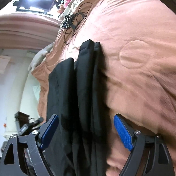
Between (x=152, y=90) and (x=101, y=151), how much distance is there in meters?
0.105

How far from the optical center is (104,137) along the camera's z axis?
4.07 inches

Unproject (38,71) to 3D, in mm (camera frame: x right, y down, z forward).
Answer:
(-714, -243, 1028)

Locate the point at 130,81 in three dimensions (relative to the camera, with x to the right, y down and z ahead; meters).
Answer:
(0.055, -0.008, 0.098)

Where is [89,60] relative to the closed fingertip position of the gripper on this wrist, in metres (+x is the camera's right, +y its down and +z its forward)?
(0.005, -0.091, 0.011)

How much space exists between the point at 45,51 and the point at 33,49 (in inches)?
28.97

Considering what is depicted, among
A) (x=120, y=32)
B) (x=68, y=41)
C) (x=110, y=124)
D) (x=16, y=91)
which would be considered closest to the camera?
(x=110, y=124)

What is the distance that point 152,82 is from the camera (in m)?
0.071

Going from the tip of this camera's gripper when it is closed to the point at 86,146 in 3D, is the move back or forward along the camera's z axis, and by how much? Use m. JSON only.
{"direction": "back", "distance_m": 0.022}

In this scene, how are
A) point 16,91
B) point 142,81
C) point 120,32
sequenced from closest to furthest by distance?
point 142,81, point 120,32, point 16,91

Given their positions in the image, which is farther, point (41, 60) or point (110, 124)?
point (41, 60)

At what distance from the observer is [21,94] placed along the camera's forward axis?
1.122 meters

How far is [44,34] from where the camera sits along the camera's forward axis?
1.199 meters

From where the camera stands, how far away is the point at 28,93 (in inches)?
46.27

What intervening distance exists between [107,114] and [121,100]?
31 mm

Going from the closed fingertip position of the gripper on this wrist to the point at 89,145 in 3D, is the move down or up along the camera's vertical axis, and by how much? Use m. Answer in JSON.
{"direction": "down", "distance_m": 0.044}

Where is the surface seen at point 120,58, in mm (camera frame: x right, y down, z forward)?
(53, -48, 120)

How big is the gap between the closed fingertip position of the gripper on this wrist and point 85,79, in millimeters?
58

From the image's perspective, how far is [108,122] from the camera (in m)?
0.113

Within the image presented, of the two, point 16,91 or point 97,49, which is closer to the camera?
point 97,49

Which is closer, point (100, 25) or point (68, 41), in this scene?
point (100, 25)

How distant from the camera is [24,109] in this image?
1.040 metres

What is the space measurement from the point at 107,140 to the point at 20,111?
1467mm

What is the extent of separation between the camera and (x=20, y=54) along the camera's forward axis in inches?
54.27

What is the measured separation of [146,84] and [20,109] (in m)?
1.535

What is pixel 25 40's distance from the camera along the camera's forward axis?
3.839ft

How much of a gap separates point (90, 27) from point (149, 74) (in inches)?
12.45
